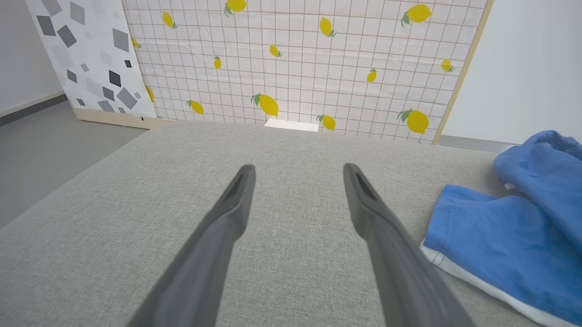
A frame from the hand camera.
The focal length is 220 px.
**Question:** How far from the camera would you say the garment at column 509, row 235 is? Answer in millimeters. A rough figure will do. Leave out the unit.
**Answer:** 188

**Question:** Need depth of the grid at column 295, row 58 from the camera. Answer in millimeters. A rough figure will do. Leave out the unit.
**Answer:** 816

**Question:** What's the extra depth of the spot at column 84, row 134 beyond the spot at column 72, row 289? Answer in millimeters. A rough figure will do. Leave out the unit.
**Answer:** 972

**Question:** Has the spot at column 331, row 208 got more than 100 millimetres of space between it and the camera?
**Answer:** Yes

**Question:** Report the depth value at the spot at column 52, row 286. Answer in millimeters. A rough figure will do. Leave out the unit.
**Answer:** 174

